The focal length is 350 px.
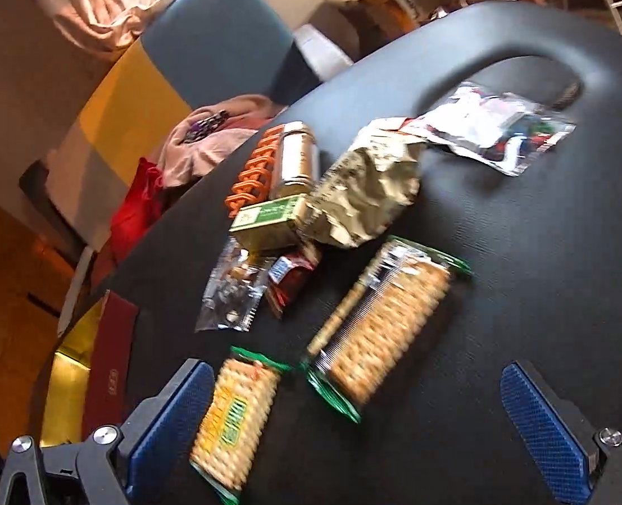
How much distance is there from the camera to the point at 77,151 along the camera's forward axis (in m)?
1.06

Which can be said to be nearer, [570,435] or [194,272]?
[570,435]

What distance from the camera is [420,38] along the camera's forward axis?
16.19 inches

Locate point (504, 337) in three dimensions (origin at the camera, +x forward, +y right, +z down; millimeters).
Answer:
(158, 101, 45)

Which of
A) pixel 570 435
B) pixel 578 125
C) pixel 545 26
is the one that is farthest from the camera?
pixel 545 26

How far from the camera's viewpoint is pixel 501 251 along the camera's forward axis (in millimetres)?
185

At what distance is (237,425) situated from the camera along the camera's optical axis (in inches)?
8.15

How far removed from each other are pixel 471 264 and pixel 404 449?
0.12 meters

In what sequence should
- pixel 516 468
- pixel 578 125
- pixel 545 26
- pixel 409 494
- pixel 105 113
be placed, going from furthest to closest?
pixel 105 113 > pixel 545 26 > pixel 578 125 > pixel 409 494 > pixel 516 468

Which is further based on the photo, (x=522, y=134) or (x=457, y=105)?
(x=457, y=105)

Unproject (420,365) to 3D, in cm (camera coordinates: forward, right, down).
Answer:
(18.1, 6.0, 6.4)

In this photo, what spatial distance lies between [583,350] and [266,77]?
1.03 metres

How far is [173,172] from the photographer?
748mm

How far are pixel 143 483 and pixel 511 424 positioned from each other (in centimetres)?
15.6

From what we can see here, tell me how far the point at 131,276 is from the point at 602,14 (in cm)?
195.6

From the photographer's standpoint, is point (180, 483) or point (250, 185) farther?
point (250, 185)

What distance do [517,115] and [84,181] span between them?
1.39m

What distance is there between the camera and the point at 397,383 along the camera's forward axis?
184 mm

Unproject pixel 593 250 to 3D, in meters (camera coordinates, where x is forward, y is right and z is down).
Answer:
(0.145, 0.155, -0.002)

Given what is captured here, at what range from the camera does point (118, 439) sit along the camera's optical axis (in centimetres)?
6.6

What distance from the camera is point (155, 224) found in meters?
0.64

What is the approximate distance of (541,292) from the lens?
0.16 meters

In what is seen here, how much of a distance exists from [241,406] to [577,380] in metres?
0.20
